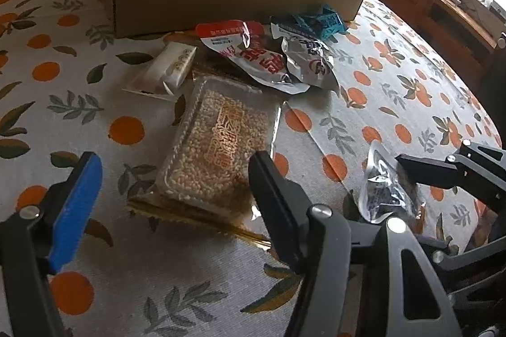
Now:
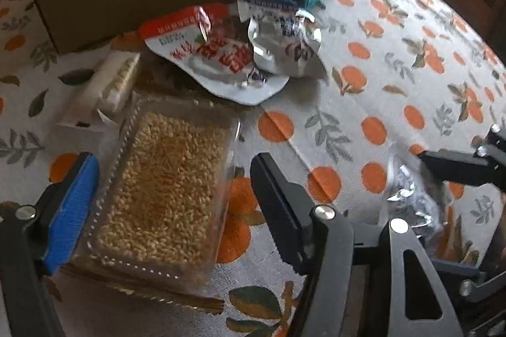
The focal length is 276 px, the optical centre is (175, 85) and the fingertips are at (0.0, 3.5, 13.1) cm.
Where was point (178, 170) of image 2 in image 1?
[237, 133]
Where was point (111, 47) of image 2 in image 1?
[164, 40]
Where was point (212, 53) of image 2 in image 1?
[254, 57]
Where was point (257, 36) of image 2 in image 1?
[287, 51]
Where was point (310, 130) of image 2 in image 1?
[324, 128]
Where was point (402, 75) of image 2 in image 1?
[395, 102]
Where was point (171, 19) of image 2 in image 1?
[221, 26]
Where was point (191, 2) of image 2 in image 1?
[234, 17]
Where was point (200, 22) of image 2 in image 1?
[242, 33]
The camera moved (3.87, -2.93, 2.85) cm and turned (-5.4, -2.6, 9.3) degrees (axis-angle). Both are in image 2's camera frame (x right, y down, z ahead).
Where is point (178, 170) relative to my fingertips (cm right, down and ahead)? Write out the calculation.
In image 1: (237, 133)
Lens distortion: small
With the camera's turn undone = (237, 133) rotated by (5.4, 2.6, -9.3) degrees = (254, 95)
Disparity in x = 254 − 178 = 76 px
Pixels from centre = 254 − 175 = 79 px
Depth = (focal length × move right − pixels from centre × move ahead) ÷ disparity = (276 × 3.87 − 79 × 2.85) ÷ 76 = (1068.12 − 225.15) ÷ 76 = 842.97 ÷ 76 = 11.1 cm
Right of the camera = (x − centre x) × depth ÷ focal length = (178 − 175) × 11.1 ÷ 276 = 0.1 cm
Down from the camera = (y − centre y) × depth ÷ focal length = (170 − 85) × 11.1 ÷ 276 = 3.4 cm
From the fingertips = (right, down, depth) − fingertips = (0.1, 3.4, 11.1) − (0.0, 3.5, 13.1) = (0.1, -0.1, -2.0) cm
Is that point where the fingertips would close? yes
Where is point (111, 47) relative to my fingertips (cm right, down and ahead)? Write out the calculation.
In image 1: (164, 40)
Lens distortion: small
With the camera's turn undone = (164, 40) rotated by (5.4, 2.6, -9.3) degrees = (167, 14)
Disparity in x = 167 − 111 = 56 px
Pixels from centre = 167 − 175 = -8 px
Depth = (focal length × move right − pixels from centre × move ahead) ÷ disparity = (276 × 3.87 − (-8) × 2.85) ÷ 56 = (1068.12 − (-22.8)) ÷ 56 = 1090.92 ÷ 56 = 19.5 cm
Right of the camera ≈ -4.7 cm
Down from the camera ≈ -2.8 cm
From the fingertips = (right, down, depth) − fingertips = (-4.7, -2.8, 19.5) − (0.0, 3.5, 13.1) = (-4.7, -6.3, 6.4) cm
Is that point where the fingertips would close? no
